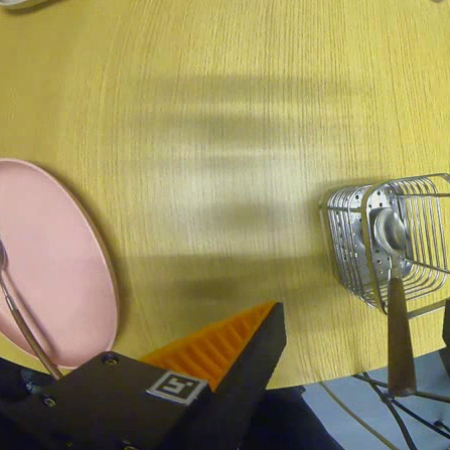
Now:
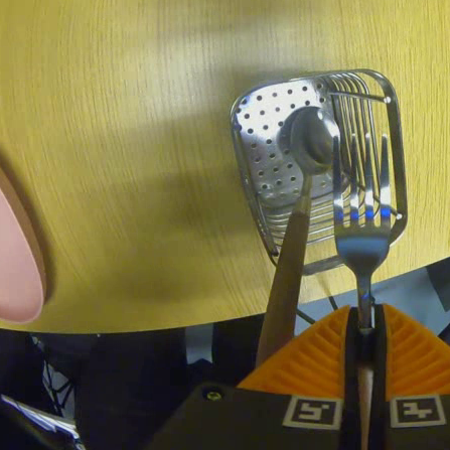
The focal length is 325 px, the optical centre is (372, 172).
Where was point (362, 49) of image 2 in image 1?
[416, 164]
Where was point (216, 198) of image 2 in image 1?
[298, 281]
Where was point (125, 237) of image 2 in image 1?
[203, 309]
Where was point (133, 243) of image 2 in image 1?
[210, 315]
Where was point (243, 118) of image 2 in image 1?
[333, 214]
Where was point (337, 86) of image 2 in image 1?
[405, 190]
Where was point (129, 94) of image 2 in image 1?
[227, 183]
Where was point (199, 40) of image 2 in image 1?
[293, 147]
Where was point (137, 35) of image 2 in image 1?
[237, 133]
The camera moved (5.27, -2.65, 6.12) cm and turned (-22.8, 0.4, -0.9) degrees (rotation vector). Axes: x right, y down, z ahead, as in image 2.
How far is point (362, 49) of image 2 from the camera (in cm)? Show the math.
In image 1: (416, 164)
Lens distortion: too large to triangulate
Estimated depth ≈ 24.5 cm
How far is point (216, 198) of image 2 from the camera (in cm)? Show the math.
In image 1: (298, 281)
Lens distortion: too large to triangulate
Estimated depth ≈ 23.3 cm
